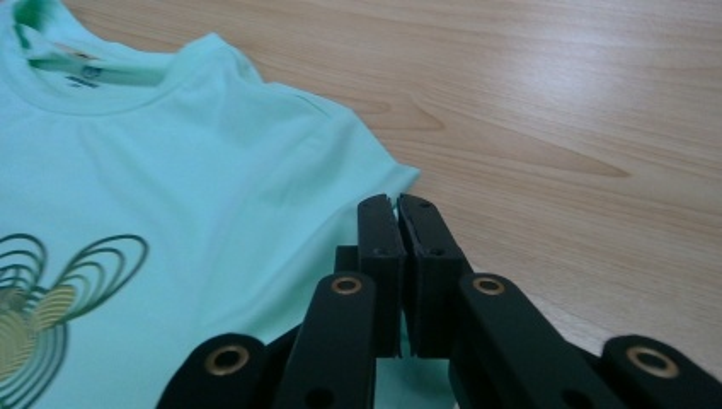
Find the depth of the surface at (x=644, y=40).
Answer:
17.5 cm
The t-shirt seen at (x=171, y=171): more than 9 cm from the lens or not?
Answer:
yes
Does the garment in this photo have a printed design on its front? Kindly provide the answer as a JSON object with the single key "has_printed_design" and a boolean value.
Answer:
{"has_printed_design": true}
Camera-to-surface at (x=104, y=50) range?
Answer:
19.7 cm
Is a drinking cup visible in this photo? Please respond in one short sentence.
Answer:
No, there is no drinking cup visible in the photo.
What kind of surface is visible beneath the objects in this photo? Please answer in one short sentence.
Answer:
The surface is light brown with a wood-grain pattern.
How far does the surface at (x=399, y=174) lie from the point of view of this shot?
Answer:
14.5 cm
